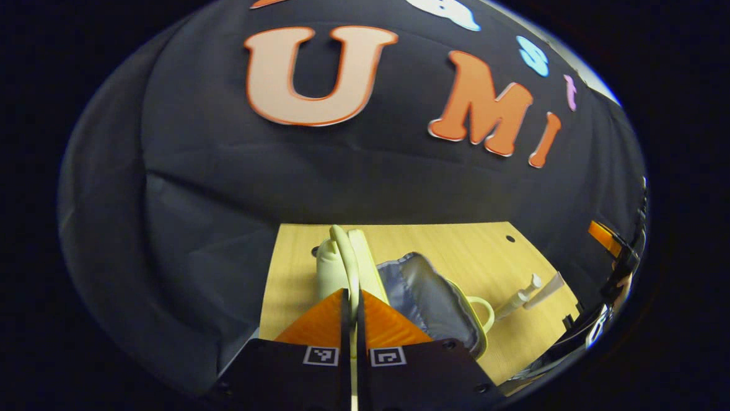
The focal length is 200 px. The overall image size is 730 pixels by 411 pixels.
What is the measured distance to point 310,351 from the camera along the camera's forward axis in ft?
0.198

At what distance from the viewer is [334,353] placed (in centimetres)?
6.1

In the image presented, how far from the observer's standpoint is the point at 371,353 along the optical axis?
6.4cm

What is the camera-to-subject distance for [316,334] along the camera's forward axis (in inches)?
3.06
